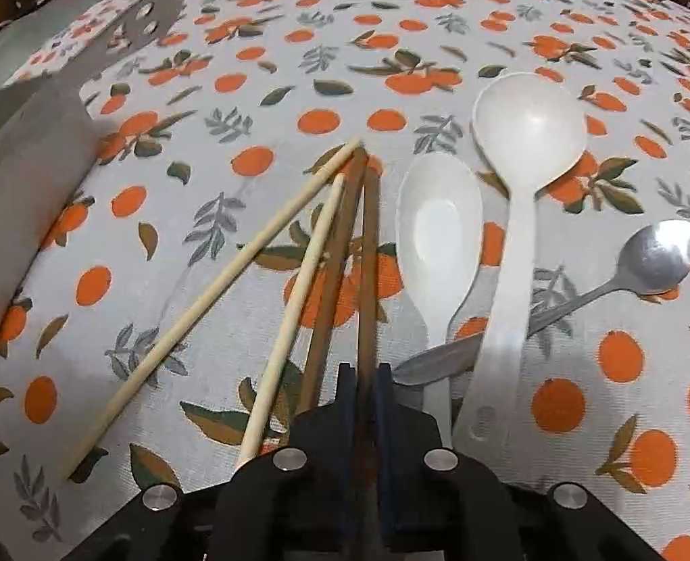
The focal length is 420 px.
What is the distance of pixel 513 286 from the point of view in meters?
0.129

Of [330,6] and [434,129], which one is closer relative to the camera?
[434,129]

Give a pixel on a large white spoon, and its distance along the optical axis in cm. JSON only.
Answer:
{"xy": [528, 138], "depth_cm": 16.6}

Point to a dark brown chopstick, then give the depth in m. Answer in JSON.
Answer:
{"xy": [366, 253], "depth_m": 0.158}

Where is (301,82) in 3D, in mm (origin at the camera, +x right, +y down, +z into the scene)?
(-26, -116, 226)

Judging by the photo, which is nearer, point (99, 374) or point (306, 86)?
point (99, 374)

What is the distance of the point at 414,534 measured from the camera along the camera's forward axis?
0.216 ft

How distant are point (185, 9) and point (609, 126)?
392 millimetres

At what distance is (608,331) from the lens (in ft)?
0.431

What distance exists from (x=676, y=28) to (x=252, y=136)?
0.458 m

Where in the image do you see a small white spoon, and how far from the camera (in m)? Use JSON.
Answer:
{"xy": [440, 232], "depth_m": 0.152}

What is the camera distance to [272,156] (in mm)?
193

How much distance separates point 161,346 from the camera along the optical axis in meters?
0.145

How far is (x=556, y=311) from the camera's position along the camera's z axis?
138 mm

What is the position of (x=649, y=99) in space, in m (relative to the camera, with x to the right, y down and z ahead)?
(0.204, -0.123, 0.205)

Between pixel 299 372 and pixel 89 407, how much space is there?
0.283 ft

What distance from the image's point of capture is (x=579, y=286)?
142mm

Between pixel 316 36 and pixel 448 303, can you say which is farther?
pixel 316 36

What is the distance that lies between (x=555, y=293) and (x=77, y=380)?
0.191 meters

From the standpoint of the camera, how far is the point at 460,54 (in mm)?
233

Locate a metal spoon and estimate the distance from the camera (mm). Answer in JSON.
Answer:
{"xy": [657, 253], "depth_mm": 127}
